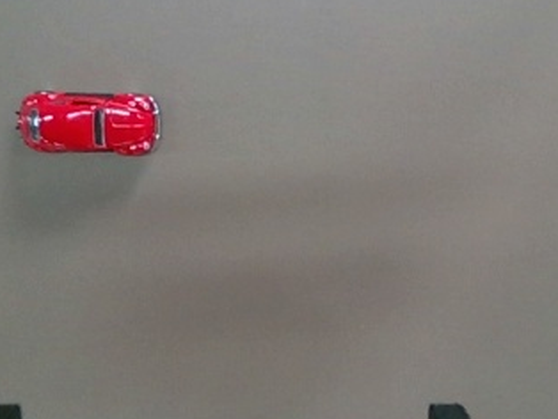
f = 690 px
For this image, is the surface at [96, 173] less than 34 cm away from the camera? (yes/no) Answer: no
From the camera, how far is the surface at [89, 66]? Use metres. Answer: about 0.530 m
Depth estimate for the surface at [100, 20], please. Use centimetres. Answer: about 52.1 cm
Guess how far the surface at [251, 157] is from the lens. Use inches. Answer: about 21.7 in
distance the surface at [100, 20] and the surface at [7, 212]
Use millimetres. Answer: about 175 mm
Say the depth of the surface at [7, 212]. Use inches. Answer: about 22.1 in
